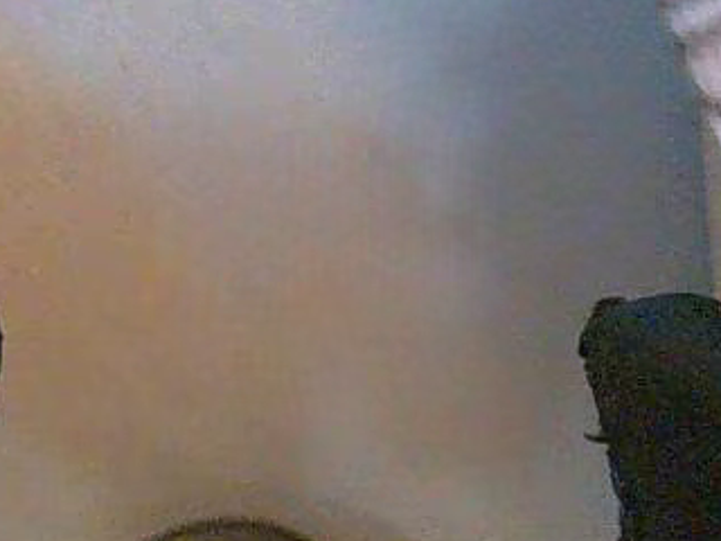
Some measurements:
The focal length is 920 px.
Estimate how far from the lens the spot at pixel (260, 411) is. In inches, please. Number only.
24.6
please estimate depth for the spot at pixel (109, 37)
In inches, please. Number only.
14.7
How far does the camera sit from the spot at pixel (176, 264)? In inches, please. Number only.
19.6
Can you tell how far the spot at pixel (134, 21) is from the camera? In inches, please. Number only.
14.5
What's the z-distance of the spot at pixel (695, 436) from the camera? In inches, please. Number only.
3.5
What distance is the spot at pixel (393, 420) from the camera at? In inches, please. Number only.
24.7
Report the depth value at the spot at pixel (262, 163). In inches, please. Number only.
17.1
